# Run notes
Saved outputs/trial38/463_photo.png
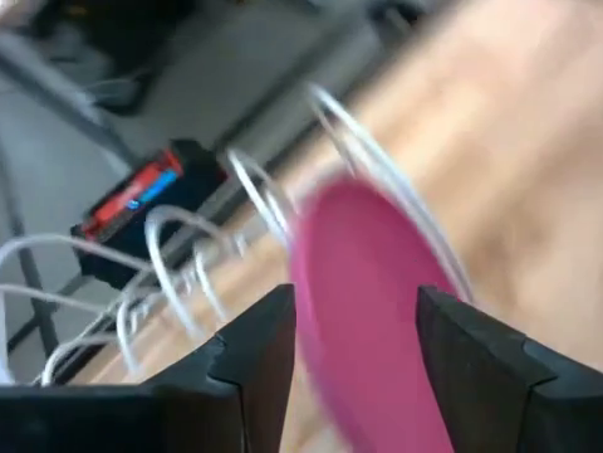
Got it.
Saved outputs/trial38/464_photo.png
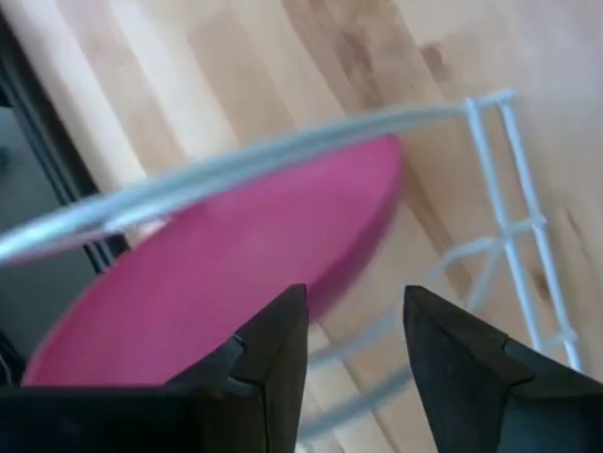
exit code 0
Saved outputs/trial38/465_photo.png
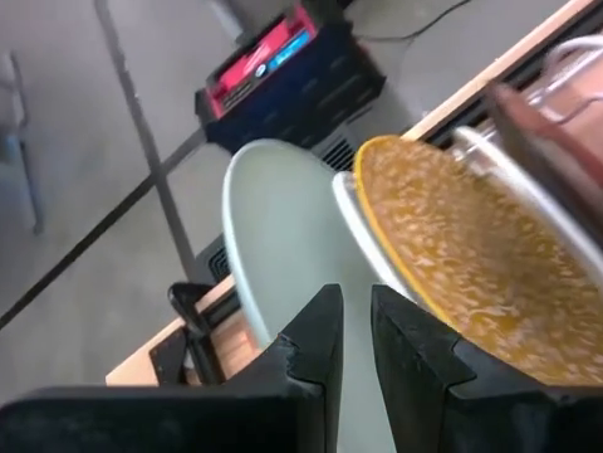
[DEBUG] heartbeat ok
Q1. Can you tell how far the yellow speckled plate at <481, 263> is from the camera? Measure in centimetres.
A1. Roughly 25.5 centimetres.

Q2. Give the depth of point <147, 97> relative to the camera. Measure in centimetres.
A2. Roughly 200.8 centimetres.

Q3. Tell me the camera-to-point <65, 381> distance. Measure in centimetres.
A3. Roughly 192.4 centimetres.

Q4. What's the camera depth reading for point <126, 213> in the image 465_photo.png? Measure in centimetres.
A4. Roughly 192.9 centimetres.

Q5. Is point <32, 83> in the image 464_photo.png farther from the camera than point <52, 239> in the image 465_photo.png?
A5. No.

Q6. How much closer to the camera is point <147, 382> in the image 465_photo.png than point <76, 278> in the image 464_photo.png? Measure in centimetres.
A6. 112.6 centimetres.

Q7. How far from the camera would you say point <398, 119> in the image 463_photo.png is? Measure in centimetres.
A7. Roughly 45.1 centimetres.

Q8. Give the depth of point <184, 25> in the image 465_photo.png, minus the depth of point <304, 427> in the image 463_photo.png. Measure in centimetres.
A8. 161.5 centimetres.

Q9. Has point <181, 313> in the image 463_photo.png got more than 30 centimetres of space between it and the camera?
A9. Yes.

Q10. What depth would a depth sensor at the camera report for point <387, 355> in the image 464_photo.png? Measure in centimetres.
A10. Roughly 27.9 centimetres.

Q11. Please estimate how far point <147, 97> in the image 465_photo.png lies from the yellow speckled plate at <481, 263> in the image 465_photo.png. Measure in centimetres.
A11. Roughly 205.7 centimetres.

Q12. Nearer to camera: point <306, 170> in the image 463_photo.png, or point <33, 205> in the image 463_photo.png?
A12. Point <306, 170> in the image 463_photo.png.

